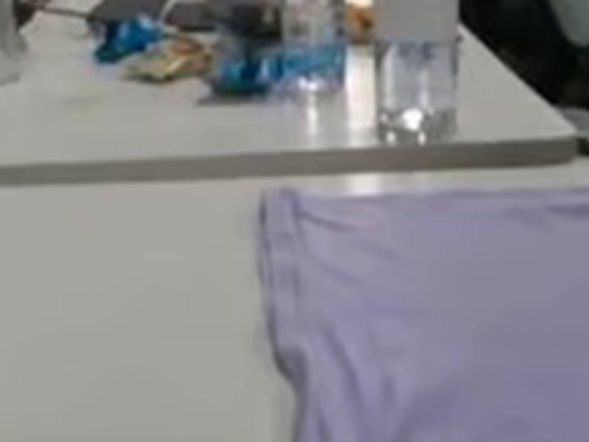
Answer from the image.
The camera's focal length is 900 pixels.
In the comparison between pixel 500,231 and pixel 492,6, the closer to the camera is pixel 500,231.
In terms of distance to the camera, between pixel 324,261 and pixel 525,115 the larger belongs to pixel 525,115.
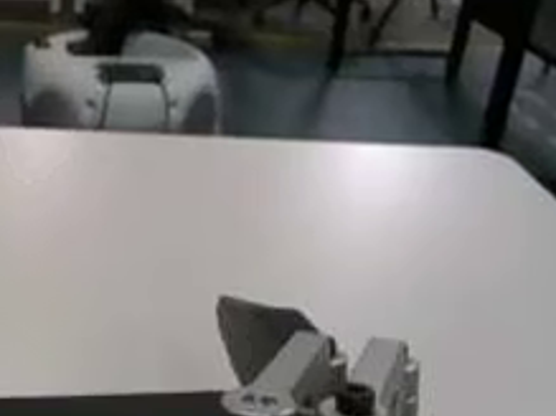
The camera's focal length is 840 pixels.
In the comparison between pixel 92,156 and pixel 242,133, the closer to the camera is pixel 92,156.
In terms of distance to the camera, between pixel 404,280 and pixel 107,333 the larger belongs to pixel 404,280.
